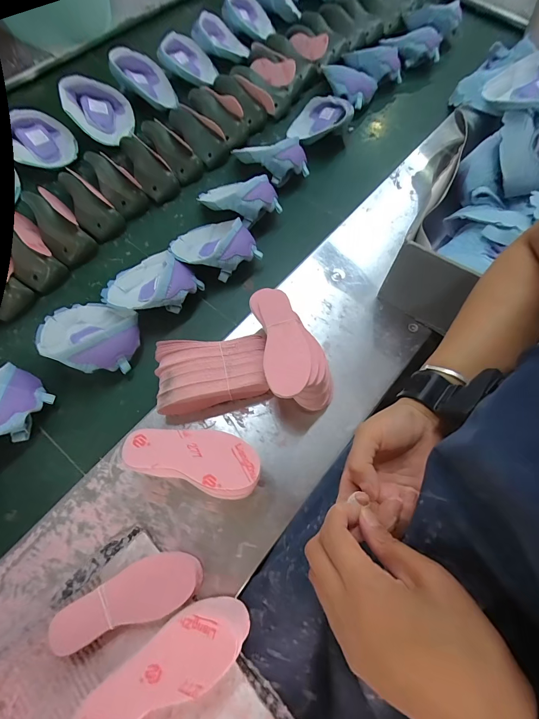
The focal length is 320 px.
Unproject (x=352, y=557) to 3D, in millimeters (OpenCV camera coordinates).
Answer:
(53, 125, 203)

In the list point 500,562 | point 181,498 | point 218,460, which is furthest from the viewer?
point 181,498

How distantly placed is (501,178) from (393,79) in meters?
0.475

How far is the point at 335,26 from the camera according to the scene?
79.9 cm

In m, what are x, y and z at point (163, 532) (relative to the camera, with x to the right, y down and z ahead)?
(-0.132, 0.216, 0.400)

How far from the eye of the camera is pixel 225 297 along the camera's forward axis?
1.818ft

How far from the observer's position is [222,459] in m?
0.355

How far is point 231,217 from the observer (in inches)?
23.42

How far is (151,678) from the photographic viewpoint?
294 mm

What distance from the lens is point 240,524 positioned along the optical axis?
0.405 m

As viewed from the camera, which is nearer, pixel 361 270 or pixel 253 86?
pixel 361 270

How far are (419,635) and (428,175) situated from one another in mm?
784

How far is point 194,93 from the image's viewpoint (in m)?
0.660

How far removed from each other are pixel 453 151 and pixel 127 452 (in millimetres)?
846

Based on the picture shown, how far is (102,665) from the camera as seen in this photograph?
347 millimetres

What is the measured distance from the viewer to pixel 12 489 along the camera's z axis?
17.20 inches

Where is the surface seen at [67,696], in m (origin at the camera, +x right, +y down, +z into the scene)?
(-0.212, 0.353, 0.336)

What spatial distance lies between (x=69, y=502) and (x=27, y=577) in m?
0.086

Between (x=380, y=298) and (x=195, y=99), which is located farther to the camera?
(x=195, y=99)

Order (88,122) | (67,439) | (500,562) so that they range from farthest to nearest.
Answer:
(88,122) → (67,439) → (500,562)

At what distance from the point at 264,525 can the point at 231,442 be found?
12.6 centimetres

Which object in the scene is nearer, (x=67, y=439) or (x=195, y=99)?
(x=67, y=439)

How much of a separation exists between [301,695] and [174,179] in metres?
0.826
